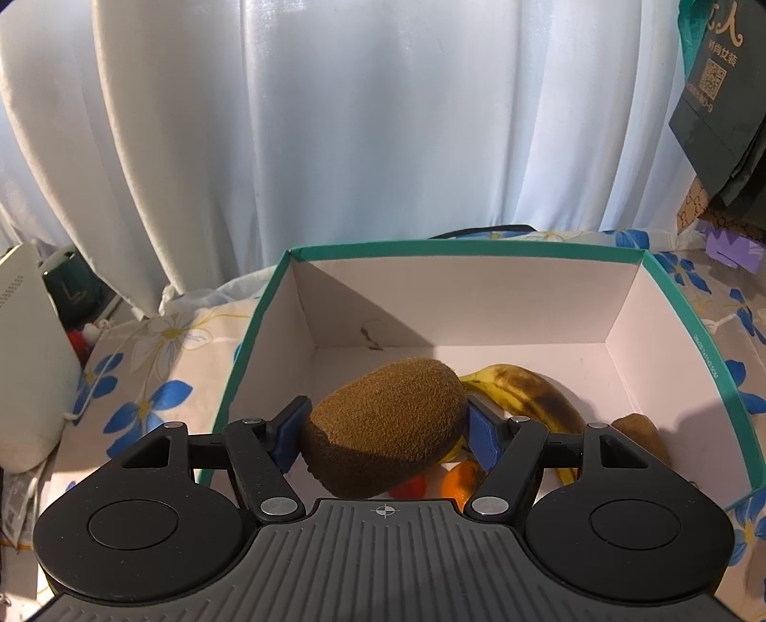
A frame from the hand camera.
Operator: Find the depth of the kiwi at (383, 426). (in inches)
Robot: Estimated at 4.6in.
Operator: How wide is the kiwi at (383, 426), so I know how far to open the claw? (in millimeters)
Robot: roughly 41mm
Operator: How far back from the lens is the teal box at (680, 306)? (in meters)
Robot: Depth: 0.191m.
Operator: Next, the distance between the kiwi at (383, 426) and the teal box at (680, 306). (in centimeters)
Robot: Close to 22.9cm.
